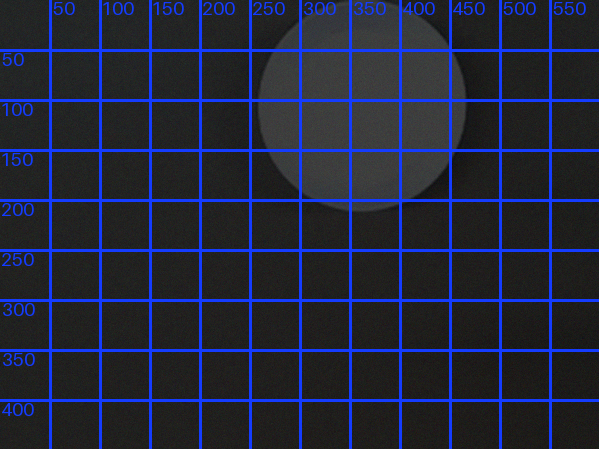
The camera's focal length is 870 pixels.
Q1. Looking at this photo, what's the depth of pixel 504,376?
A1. 56.2 cm.

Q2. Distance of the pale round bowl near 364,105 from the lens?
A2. 54.3 cm.

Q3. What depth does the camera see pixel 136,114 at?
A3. 55.9 cm.

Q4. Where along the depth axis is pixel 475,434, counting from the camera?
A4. 56.9 cm.

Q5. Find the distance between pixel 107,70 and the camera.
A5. 55.7 cm.

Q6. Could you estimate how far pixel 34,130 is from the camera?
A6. 56.5 cm.

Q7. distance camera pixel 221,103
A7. 55.5 cm.

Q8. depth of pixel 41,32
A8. 55.6 cm.

